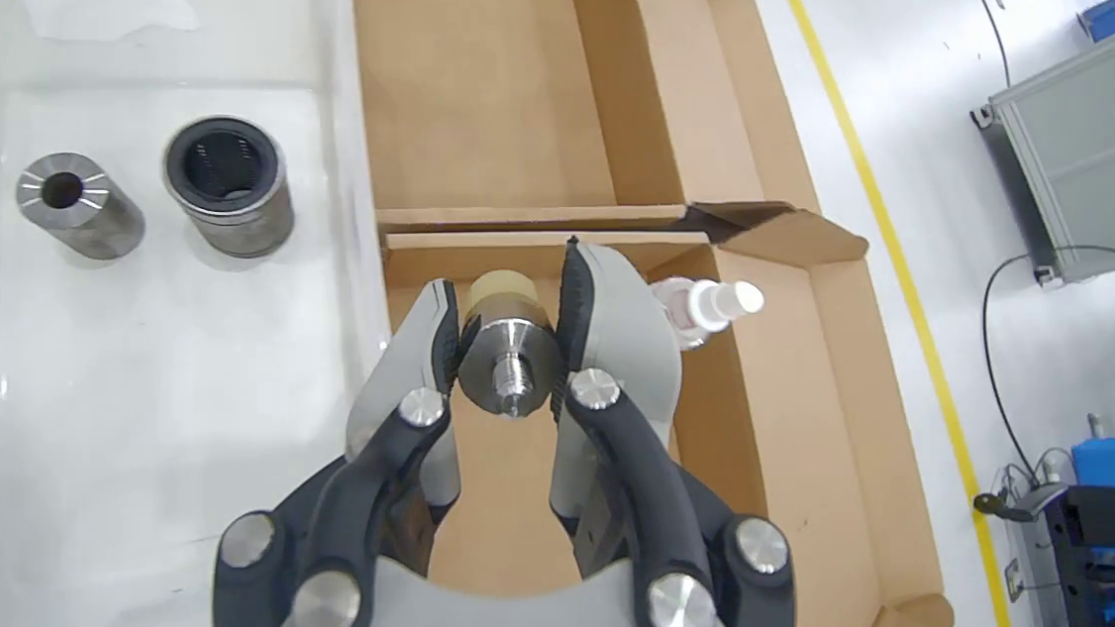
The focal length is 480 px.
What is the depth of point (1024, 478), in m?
1.602
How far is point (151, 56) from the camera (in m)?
0.259
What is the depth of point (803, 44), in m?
1.709
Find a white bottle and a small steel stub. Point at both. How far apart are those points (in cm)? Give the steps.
White bottle: at (697, 307), depth ≈ 23.5 cm
Small steel stub: at (63, 194), depth ≈ 21.3 cm
Gap across the image ≈ 30.9 cm
Depth gap = 23.5 − 21.3 = 2.2 cm
Straight-line distance = √(gap across the image² + depth gap²) = √(30.9² + 2.2²) = 31.0 cm
